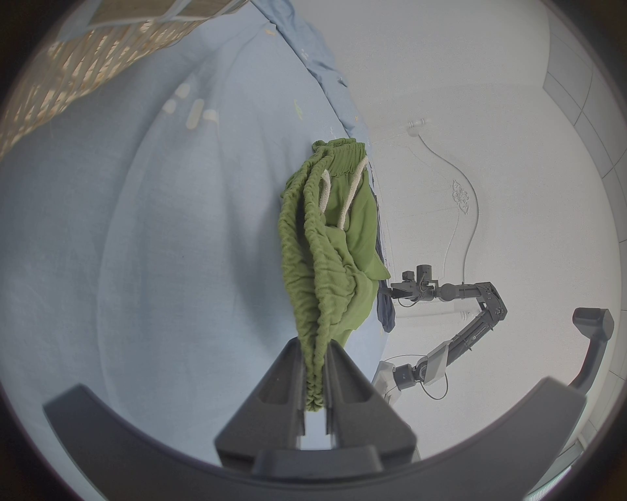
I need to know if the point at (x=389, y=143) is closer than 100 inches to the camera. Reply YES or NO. YES.
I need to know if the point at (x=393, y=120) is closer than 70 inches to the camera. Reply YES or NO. YES.
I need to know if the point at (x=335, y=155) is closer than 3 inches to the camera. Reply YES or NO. NO.
